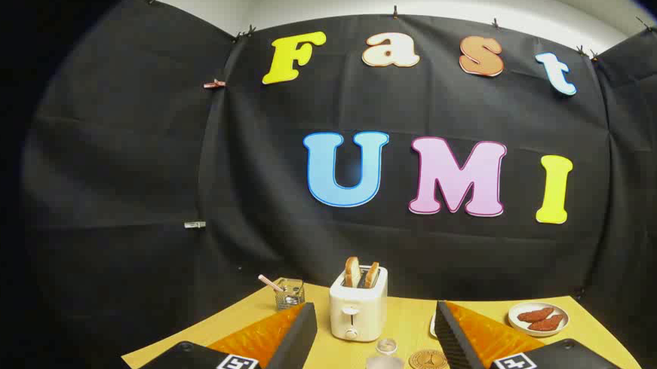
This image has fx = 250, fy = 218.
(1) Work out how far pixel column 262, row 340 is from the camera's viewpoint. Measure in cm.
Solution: 9.3 centimetres
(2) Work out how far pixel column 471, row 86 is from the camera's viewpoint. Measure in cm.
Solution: 78.7 centimetres
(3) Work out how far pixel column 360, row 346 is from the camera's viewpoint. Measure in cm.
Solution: 45.8 centimetres
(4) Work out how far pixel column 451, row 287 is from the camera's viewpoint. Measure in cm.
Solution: 73.2 centimetres
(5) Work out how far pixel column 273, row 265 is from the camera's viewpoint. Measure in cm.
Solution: 95.6 centimetres
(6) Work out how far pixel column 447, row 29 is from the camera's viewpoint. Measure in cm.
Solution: 83.9 centimetres
